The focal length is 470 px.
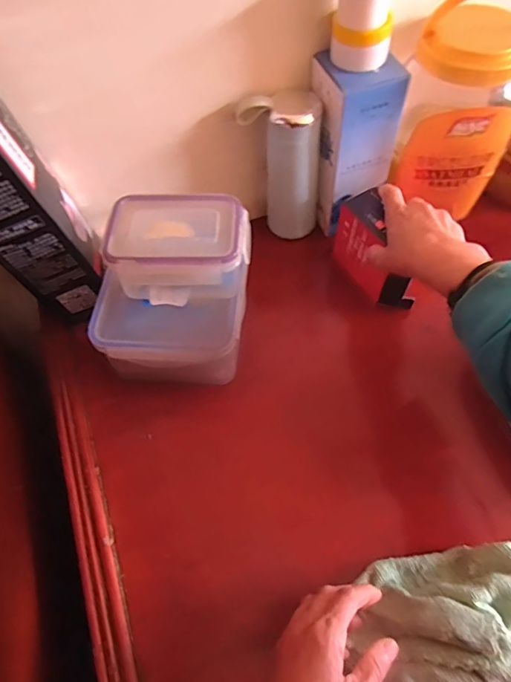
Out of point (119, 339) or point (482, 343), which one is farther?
point (119, 339)

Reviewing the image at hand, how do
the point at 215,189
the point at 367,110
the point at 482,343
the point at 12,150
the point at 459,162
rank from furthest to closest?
the point at 215,189 > the point at 459,162 > the point at 367,110 > the point at 12,150 > the point at 482,343

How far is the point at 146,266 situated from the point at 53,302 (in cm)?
15.6

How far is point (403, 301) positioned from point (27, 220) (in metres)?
0.40

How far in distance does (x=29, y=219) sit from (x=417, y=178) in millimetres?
416

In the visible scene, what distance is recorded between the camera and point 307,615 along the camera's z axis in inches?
13.67

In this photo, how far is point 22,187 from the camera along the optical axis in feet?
1.26

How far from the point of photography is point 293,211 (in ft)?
1.90

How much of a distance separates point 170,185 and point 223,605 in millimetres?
447

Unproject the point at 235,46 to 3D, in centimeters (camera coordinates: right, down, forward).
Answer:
(-2.1, -30.7, 48.9)

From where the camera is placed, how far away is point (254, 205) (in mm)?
608

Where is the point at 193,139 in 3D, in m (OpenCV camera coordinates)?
(-0.070, -0.227, 0.527)

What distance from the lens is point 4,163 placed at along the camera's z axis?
364 mm

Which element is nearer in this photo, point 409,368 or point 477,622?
point 477,622

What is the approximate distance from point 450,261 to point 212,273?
0.20 metres

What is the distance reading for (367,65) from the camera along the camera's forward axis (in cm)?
45.3

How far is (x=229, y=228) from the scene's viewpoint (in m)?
0.43

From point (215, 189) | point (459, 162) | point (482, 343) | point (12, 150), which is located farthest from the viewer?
point (215, 189)

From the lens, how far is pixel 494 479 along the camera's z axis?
537mm

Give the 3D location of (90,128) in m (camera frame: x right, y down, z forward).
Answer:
(-0.171, -0.221, 0.488)

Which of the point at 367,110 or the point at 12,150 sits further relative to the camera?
the point at 367,110

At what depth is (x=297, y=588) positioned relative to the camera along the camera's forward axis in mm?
423

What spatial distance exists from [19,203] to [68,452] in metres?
0.24
